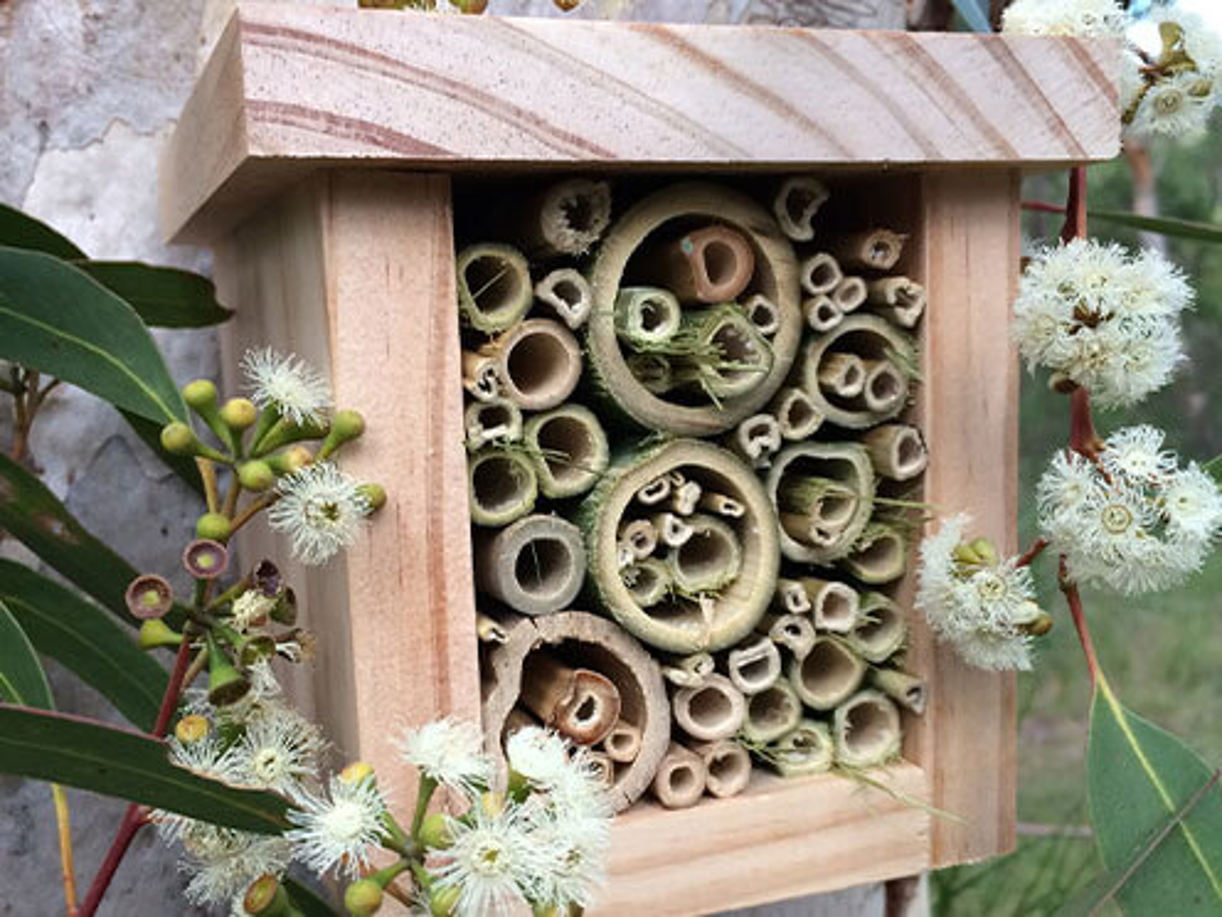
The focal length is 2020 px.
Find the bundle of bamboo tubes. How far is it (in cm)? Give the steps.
Pixel: (693, 479)
Opposite edges: (659, 193), (728, 794)
Size in the image = √((728 − 659)² + (794 − 193)²) = 605 px
True size ≈ 13.9 cm
Depth = focal length × true size / size in the image = 2020 × 13.9 / 605 = 46.4 cm
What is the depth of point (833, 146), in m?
0.447
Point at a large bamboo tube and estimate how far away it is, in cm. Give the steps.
Pixel: (762, 284)
Opposite edges: (661, 430), (720, 186)
Size in the image = √((720 − 661)² + (430 − 186)²) = 251 px
True size ≈ 5.7 cm
Depth = focal length × true size / size in the image = 2020 × 5.7 / 251 = 45.9 cm
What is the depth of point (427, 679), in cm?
43.4
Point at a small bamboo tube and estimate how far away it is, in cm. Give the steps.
Pixel: (533, 565)
Opposite edges: (476, 568), (585, 560)
Size in the image = √((585 − 476)² + (568 − 560)²) = 109 px
True size ≈ 2.4 cm
Depth = focal length × true size / size in the image = 2020 × 2.4 / 109 = 44.5 cm
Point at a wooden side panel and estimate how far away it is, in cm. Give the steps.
Pixel: (974, 489)
Opposite edges: (969, 173), (969, 859)
Size in the image = 859 − 173 = 686 px
True size ≈ 16.4 cm
Depth = focal length × true size / size in the image = 2020 × 16.4 / 686 = 48.3 cm
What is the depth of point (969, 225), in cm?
48.0
